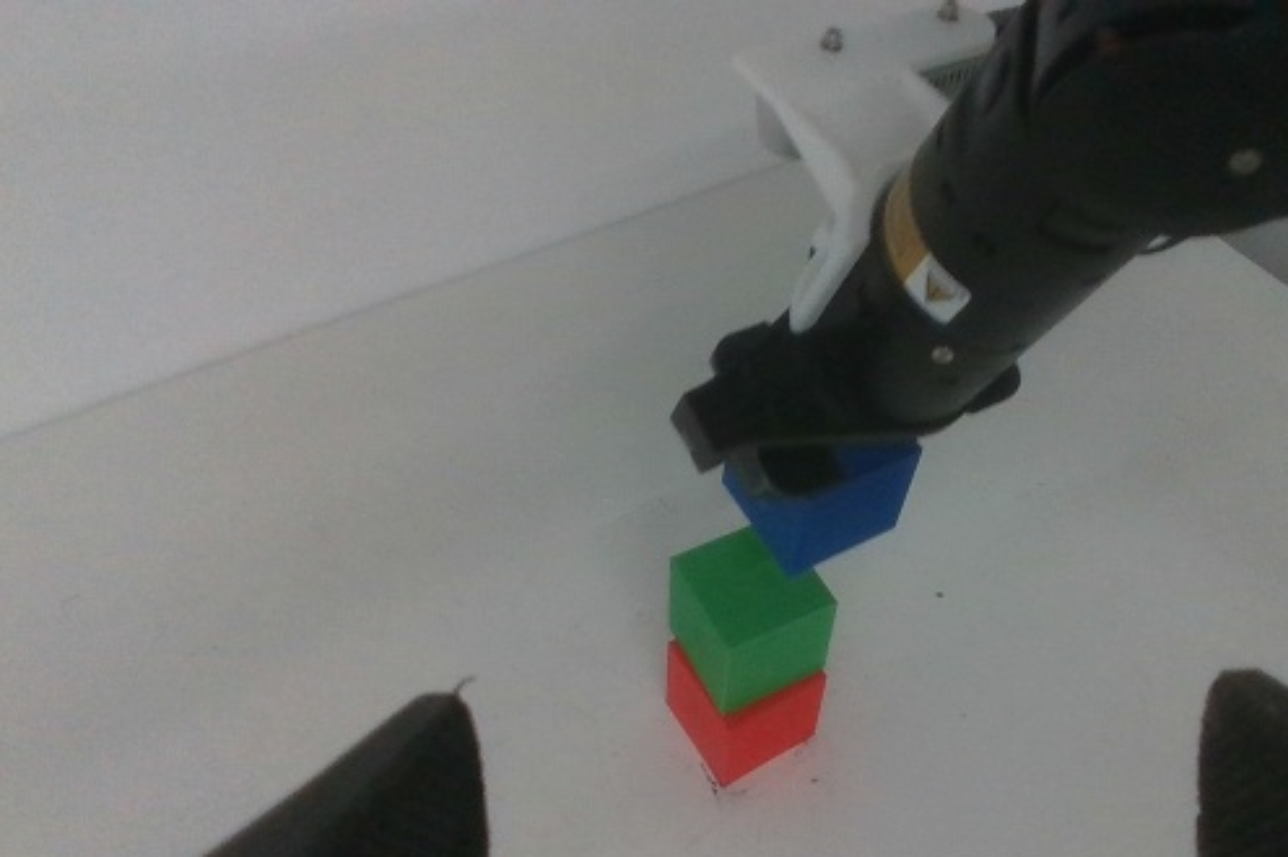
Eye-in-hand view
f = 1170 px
Q1. Does the green cube at (754, 614) stretch wider than 9.8cm? True or false?
A1. False.

